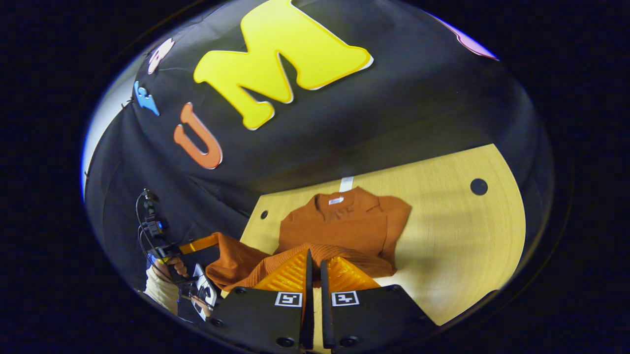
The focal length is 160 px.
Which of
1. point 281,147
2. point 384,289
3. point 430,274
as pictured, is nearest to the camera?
point 384,289

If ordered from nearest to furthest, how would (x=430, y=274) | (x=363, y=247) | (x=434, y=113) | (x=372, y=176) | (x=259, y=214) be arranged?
1. (x=430, y=274)
2. (x=434, y=113)
3. (x=363, y=247)
4. (x=372, y=176)
5. (x=259, y=214)

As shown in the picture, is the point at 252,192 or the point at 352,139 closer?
the point at 352,139

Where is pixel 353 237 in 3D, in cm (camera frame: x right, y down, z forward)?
(9.7, 16.7, 38.2)

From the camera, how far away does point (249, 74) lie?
0.256 m

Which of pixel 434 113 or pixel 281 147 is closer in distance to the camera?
pixel 434 113

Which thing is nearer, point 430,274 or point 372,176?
point 430,274

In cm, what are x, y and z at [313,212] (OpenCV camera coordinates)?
(-0.7, 12.0, 53.5)

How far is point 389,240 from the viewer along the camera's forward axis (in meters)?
0.319

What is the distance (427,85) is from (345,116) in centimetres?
20.1

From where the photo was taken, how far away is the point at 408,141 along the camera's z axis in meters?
0.354

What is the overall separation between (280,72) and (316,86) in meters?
0.084

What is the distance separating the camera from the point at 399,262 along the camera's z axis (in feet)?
0.919

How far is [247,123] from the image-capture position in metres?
0.382

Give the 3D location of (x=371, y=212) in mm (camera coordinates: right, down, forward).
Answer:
(153, 97, 406)

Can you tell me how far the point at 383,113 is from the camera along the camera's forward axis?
0.287 m

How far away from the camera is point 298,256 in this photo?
12.0cm

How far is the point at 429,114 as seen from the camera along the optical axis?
0.256 m

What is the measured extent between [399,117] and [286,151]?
320 mm

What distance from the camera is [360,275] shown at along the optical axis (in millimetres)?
86

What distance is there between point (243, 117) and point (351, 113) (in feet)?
0.921

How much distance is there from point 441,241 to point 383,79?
1.316ft

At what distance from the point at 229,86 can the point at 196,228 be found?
997mm
